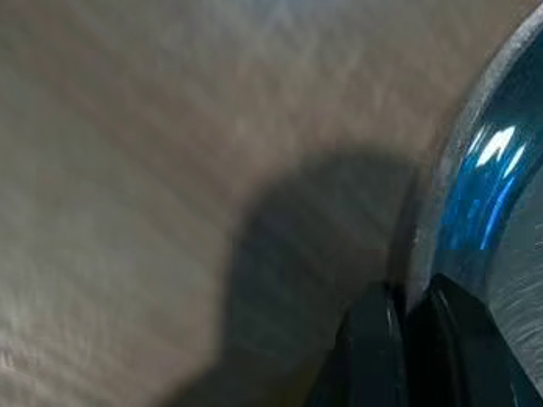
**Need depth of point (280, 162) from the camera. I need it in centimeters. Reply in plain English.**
Depth: 16.3 cm.

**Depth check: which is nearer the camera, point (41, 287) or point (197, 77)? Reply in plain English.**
Looks like point (41, 287).

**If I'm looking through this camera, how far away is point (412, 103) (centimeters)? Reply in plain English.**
Point (412, 103) sits about 20.8 cm away.

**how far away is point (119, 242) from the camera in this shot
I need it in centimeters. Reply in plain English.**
It's about 12.6 cm away.

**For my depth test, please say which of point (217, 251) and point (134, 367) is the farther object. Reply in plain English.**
Point (217, 251) is farther.

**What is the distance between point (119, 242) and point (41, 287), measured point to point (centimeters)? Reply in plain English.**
The distance is about 1.8 cm.

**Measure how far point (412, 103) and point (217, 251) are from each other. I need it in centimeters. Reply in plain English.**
Best guess: 10.1 cm.

